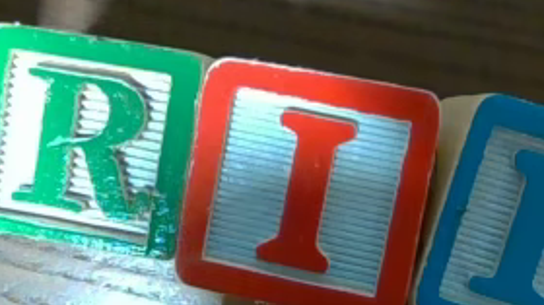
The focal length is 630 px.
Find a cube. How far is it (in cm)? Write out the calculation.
Location: (86, 98)
Opposite edges: (66, 241), (98, 38)
Apparent size = sqrt((98 - 66)^2 + (241 - 38)^2) = 206 px
True size ≈ 2.7 cm
Distance = focal length * true size / apparent size = 630 * 2.7 / 206 = 8.3 cm
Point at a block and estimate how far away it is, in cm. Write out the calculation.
Location: (315, 138)
Opposite edges: (191, 169), (423, 211)
Apparent size = sqrt((423 - 191)^2 + (211 - 169)^2) = 236 px
True size ≈ 2.9 cm
Distance = focal length * true size / apparent size = 630 * 2.9 / 236 = 7.7 cm
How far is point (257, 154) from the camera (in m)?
0.079
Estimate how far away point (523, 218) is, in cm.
7.6
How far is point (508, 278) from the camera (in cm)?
7.7
